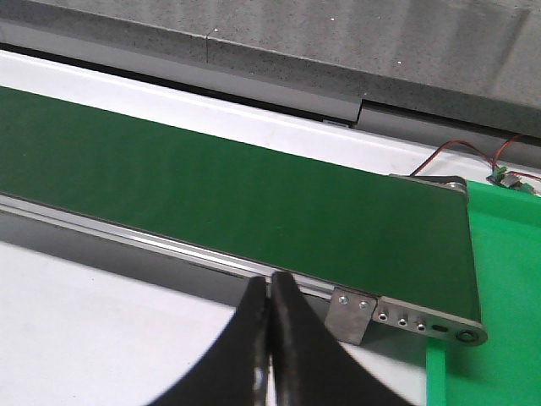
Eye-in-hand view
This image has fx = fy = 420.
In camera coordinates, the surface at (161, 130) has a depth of 44.7 cm.
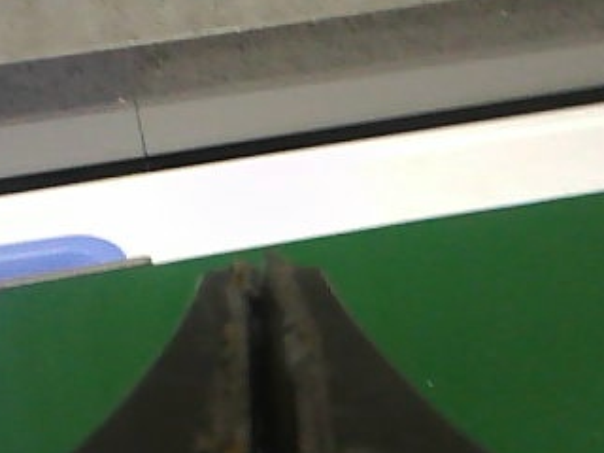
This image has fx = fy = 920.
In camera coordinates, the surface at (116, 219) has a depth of 56.1 cm.
